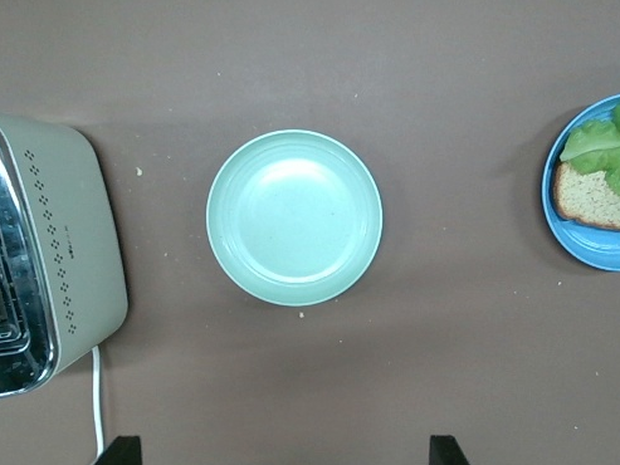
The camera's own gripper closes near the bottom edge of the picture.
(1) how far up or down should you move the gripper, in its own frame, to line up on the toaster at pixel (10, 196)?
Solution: Up: 94 mm
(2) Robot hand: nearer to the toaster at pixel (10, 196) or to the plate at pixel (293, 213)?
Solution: Nearer: the toaster
